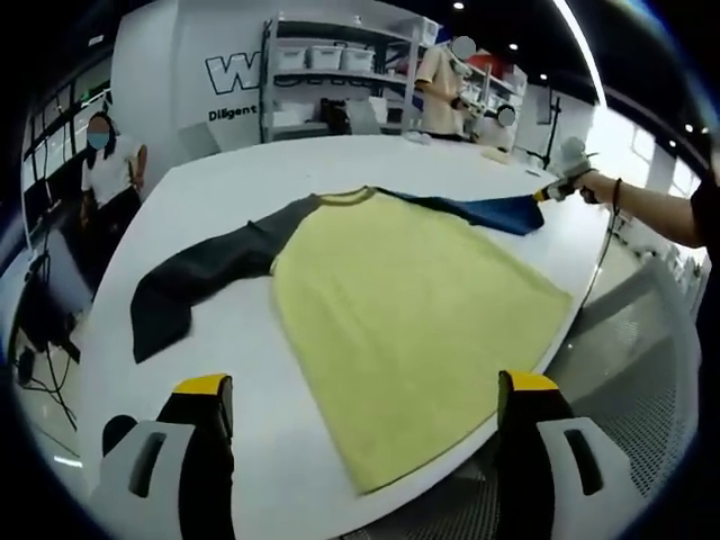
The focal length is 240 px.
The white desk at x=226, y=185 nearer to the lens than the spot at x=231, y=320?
no
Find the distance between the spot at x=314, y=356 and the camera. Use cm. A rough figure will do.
20 centimetres from the camera.
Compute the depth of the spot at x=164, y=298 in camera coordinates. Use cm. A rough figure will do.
I'd say 21 centimetres.
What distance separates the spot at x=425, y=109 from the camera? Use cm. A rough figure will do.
Approximately 129 centimetres.
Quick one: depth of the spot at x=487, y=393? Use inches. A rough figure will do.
It's roughly 7 inches from the lens.
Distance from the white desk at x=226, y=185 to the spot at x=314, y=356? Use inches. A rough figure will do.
Best guess: 20 inches.
